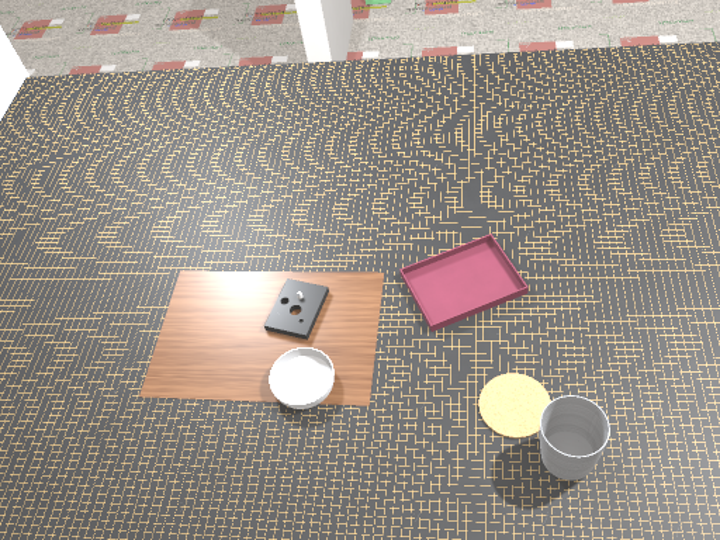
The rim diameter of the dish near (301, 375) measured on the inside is 9 centimeters.
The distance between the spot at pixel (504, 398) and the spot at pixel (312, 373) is 27 centimeters.
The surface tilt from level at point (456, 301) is 0°.
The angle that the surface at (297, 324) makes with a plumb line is 90°.
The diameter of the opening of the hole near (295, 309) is 2 centimeters.
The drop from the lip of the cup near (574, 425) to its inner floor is 8 centimeters.
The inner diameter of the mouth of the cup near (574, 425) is 8 centimeters.
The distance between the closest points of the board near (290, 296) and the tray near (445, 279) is 11 centimeters.
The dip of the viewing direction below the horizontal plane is 51°.
